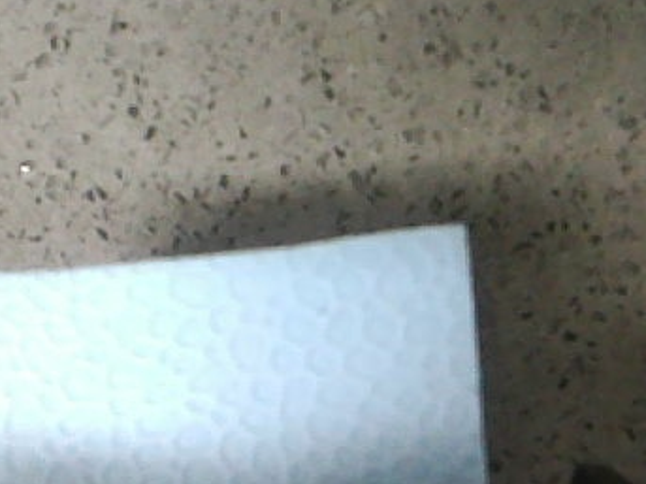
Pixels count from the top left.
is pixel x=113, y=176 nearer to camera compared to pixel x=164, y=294 no
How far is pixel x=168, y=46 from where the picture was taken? 172 millimeters
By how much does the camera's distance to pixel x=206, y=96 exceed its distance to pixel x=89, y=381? 69 millimeters
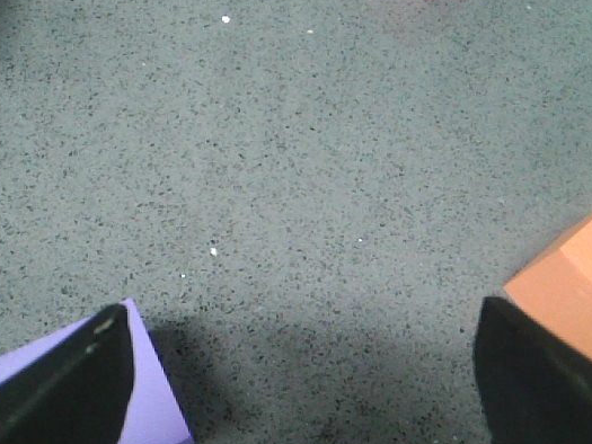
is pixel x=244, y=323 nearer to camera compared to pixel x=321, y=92 yes
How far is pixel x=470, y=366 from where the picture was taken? 300 millimeters
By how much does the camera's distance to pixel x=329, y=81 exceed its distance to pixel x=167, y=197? 50 millimeters
